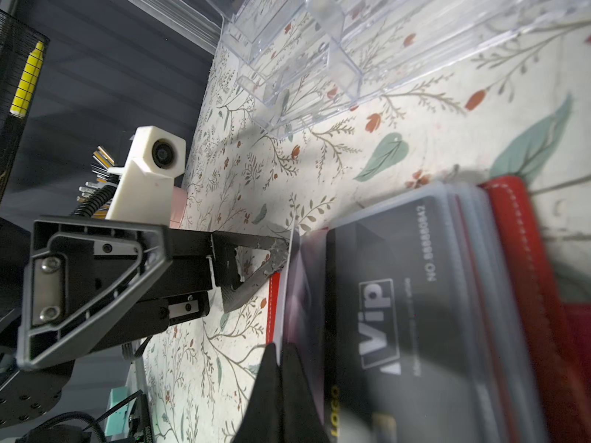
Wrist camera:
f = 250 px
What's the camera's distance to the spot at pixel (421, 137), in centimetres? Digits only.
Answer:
12.6
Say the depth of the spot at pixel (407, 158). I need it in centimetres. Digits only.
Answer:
13.0
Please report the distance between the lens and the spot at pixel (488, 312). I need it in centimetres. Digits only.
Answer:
7.1
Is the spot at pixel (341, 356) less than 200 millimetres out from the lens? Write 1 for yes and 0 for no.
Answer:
1
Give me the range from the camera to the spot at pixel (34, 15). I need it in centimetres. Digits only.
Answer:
47.0
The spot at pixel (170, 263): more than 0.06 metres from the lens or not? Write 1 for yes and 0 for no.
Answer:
1
